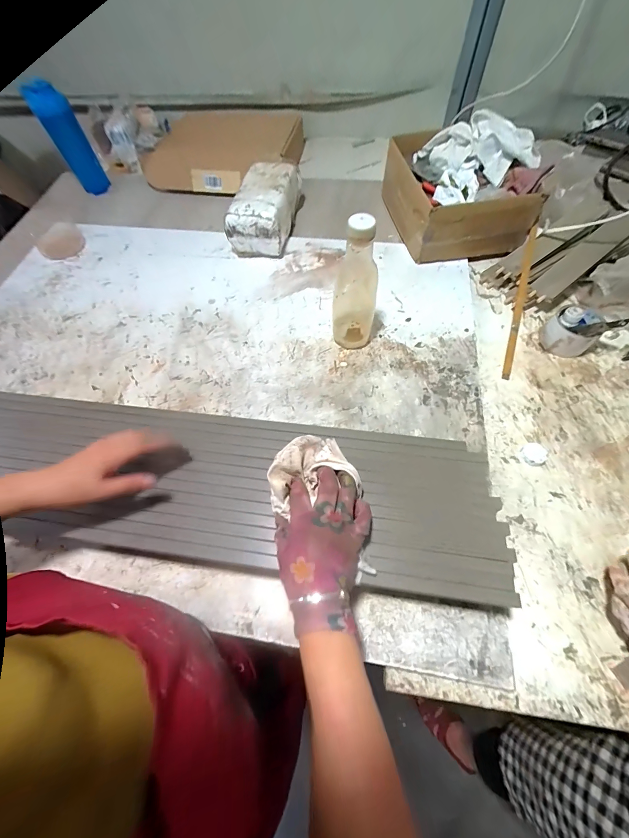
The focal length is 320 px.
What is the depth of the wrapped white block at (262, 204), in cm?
74.5
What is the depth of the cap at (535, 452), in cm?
50.9
